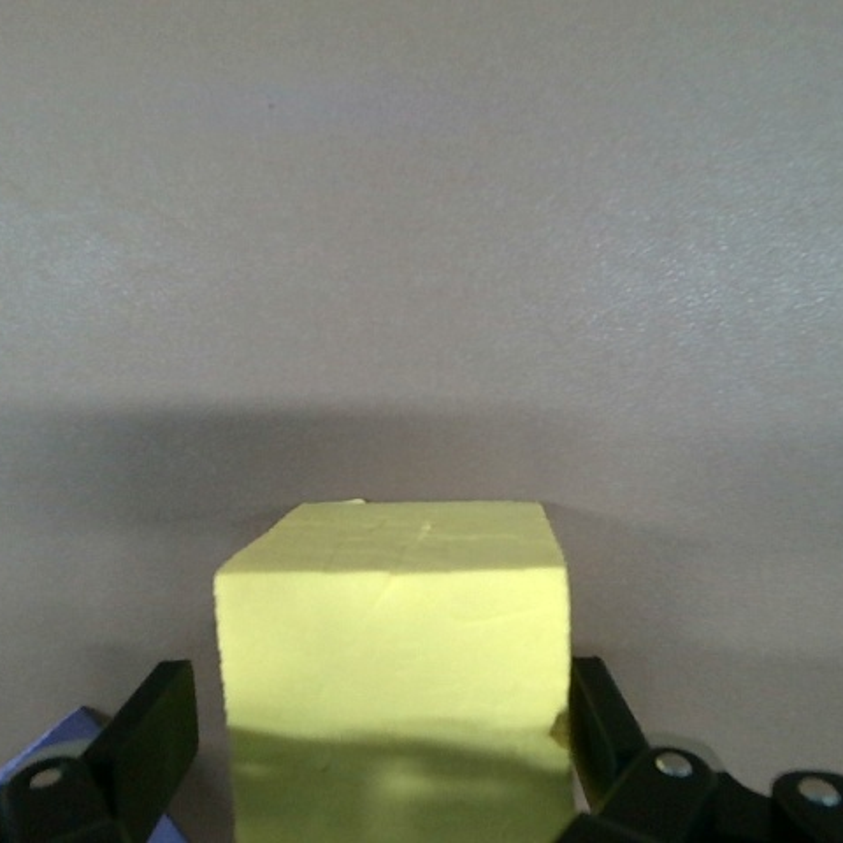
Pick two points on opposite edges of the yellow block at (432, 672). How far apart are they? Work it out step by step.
Real size: about 6.1 cm
Endpoints: (223, 676), (567, 670)
Size in pixels = sqrt((567 - 223)^2 + (676 - 670)^2) = 344 px
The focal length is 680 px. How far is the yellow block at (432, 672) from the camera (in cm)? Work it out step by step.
Depth = focal length * real size / size in pixels = 680 * 6.1 / 344 = 12.1 cm
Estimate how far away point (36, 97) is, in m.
0.177
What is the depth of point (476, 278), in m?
0.170
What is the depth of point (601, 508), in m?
0.172
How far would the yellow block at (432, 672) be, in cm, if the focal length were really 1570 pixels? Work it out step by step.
Depth = focal length * real size / size in pixels = 1570 * 6.1 / 344 = 27.8 cm
